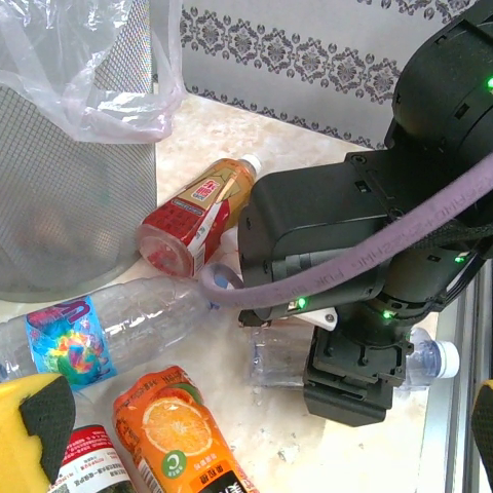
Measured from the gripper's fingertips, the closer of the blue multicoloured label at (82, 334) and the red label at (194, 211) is the blue multicoloured label.
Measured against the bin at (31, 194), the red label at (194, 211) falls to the right in the image.
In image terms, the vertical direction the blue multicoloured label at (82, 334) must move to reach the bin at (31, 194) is up.
